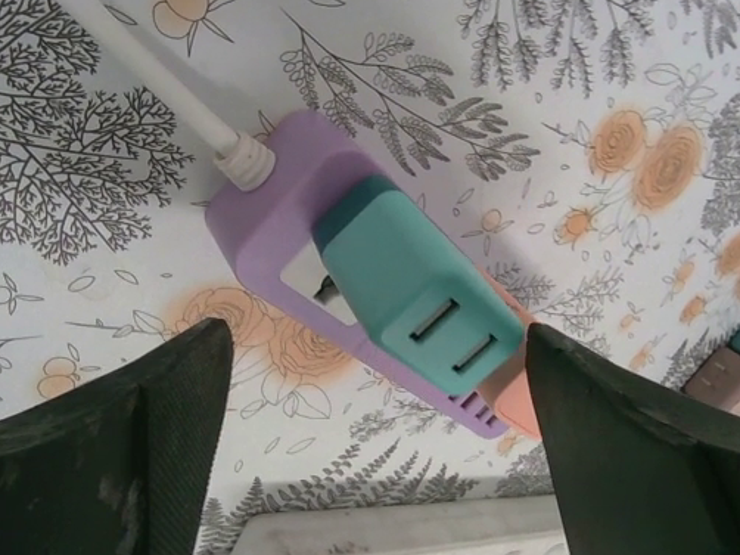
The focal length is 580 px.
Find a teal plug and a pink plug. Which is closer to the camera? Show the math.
Teal plug: pixel (409, 290), depth ≈ 12.2 cm
Pink plug: pixel (513, 403), depth ≈ 15.8 cm
Depths: 12.2 < 15.8
Closer: teal plug
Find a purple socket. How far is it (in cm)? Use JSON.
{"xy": [269, 214], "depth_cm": 14.8}
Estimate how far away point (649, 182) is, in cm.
26.0
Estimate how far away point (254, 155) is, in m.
0.15
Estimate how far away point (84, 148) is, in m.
0.15
